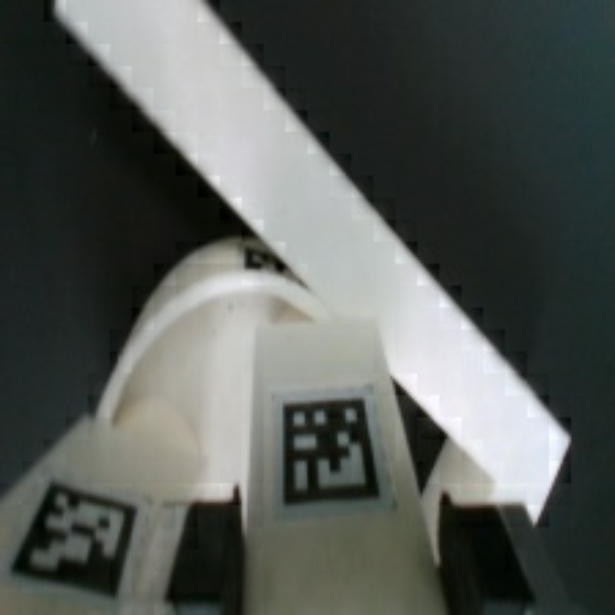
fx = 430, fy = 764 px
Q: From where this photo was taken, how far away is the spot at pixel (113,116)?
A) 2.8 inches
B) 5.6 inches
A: B)
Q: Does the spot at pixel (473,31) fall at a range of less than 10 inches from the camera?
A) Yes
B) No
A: A)
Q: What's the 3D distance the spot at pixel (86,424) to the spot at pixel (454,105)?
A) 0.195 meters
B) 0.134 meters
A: B)
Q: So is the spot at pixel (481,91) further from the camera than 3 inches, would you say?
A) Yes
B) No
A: A)
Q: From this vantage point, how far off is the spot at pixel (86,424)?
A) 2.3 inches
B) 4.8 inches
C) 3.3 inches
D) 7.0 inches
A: B)
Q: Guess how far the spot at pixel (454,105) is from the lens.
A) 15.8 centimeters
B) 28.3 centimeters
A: A)
